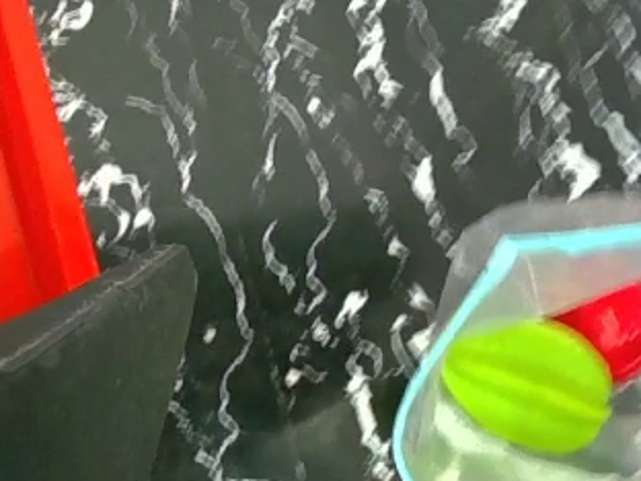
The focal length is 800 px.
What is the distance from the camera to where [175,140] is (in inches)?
18.58

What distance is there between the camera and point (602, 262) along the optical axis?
10.76 inches

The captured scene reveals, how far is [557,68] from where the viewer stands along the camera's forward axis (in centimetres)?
58.7

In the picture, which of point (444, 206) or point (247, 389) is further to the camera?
point (444, 206)

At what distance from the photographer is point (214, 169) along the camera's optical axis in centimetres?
47.2

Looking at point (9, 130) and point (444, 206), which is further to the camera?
point (444, 206)

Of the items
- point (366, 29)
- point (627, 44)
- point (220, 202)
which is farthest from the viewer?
point (627, 44)

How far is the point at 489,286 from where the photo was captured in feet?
0.914

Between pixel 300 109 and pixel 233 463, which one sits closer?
pixel 233 463

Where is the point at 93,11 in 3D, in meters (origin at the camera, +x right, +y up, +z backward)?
(-0.134, 0.137, -0.490)

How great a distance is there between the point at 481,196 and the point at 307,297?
141 mm

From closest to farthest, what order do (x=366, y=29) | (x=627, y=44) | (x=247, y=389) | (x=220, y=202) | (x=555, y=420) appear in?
(x=555, y=420) < (x=247, y=389) < (x=220, y=202) < (x=366, y=29) < (x=627, y=44)

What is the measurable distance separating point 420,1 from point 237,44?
14.7cm

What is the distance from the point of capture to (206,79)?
0.494 metres

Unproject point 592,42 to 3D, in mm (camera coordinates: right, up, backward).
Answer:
(217, 159, -611)

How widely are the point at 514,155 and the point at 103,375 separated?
1.511ft

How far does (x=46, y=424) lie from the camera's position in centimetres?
10.1

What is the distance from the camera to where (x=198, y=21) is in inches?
20.02

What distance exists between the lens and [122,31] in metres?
0.489

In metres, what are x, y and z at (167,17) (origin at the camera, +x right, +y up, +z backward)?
(-0.094, 0.138, -0.502)

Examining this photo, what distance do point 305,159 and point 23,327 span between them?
1.273ft

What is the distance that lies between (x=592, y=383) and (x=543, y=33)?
0.306m
